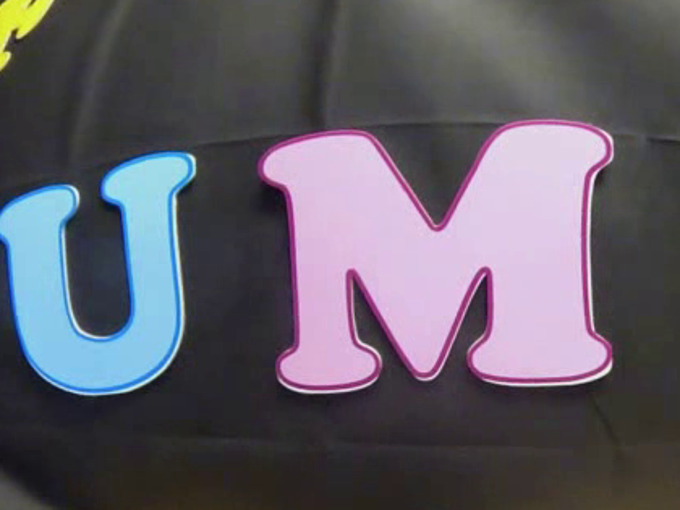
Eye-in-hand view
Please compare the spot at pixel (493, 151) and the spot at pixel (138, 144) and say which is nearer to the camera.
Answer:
The spot at pixel (493, 151) is nearer.
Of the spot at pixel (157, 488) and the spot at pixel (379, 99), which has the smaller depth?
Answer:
The spot at pixel (379, 99) is closer to the camera.
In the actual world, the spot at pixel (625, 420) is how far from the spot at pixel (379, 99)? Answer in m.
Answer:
Just about 0.471 metres.
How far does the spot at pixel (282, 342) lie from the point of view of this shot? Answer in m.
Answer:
About 0.539 metres from the camera.
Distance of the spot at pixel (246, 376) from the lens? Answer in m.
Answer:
Looks like 0.552 metres.
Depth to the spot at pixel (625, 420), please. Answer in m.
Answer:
0.469 metres.
